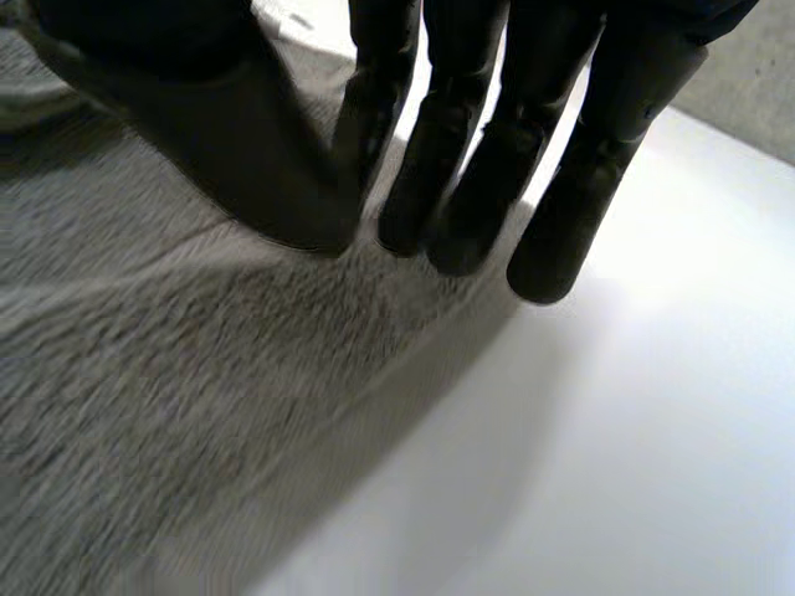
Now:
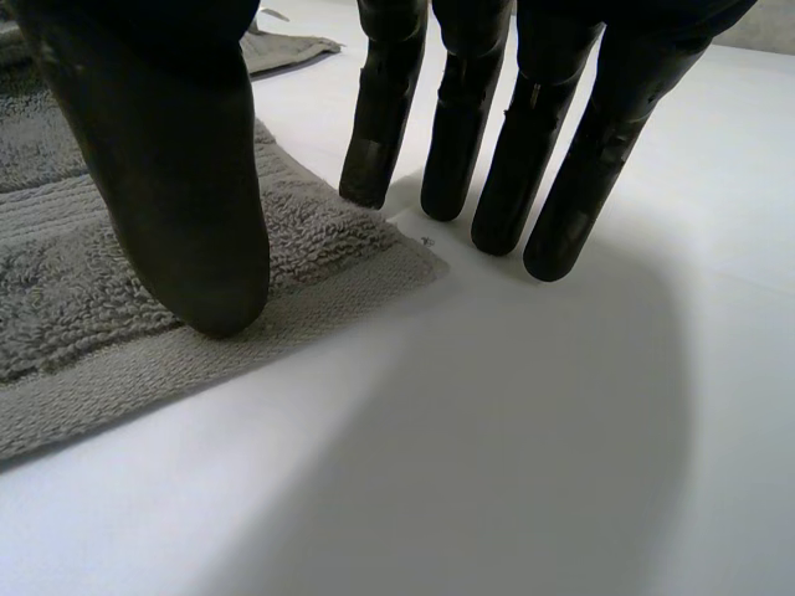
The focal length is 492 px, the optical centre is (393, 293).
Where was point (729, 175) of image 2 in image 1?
out of view
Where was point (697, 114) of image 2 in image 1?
out of view
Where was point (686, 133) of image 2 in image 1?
out of view
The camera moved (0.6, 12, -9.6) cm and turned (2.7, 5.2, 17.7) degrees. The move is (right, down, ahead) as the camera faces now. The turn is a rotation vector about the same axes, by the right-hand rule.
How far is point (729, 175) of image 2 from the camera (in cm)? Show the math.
Same point in image 1: out of view, so can't triangulate
Estimated depth ≈ 21.0 cm
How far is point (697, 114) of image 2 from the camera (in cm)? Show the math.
Same point in image 1: out of view, so can't triangulate
Estimated depth ≈ 28.6 cm
